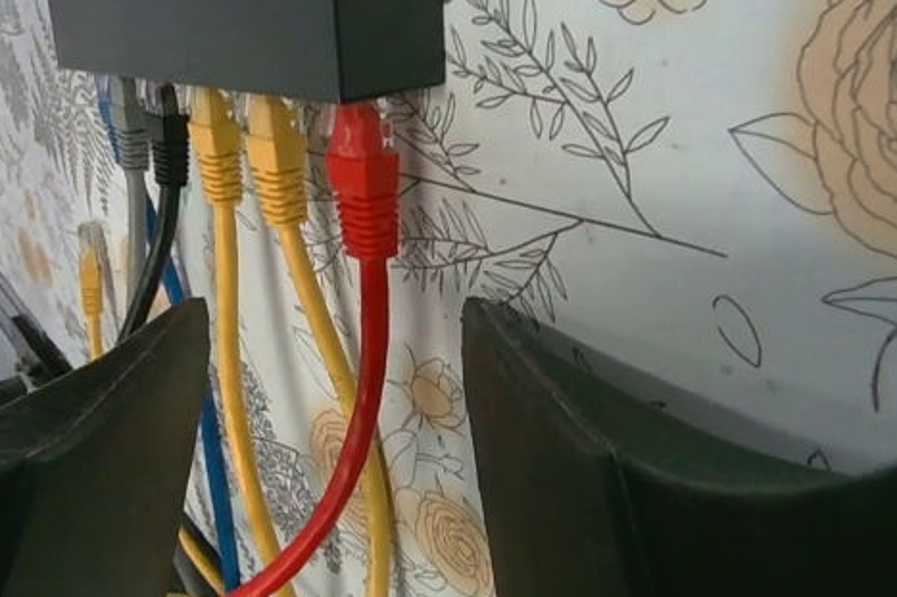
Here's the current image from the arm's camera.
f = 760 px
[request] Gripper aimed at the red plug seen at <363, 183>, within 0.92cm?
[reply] nope
